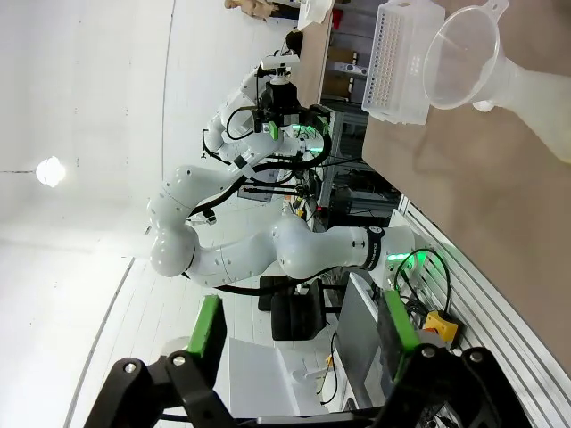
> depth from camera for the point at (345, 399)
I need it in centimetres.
Roughly 107.7 cm
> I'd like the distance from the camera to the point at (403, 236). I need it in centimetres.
Roughly 87.0 cm
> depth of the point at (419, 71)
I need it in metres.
Roughly 0.564 m
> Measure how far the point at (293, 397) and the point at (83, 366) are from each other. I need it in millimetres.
Roughly 1868 mm
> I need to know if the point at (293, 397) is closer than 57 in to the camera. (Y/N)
Y
